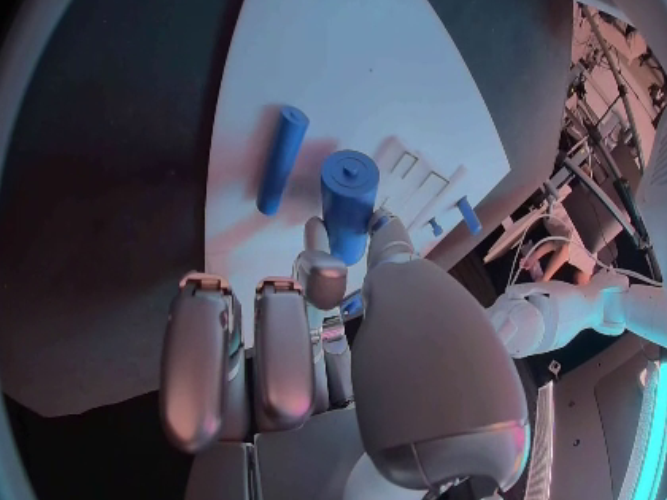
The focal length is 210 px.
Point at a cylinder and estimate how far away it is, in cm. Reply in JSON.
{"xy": [293, 124], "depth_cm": 8.3}
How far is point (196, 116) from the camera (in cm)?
6.6
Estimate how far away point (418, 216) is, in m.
0.243
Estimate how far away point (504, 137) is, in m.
0.203
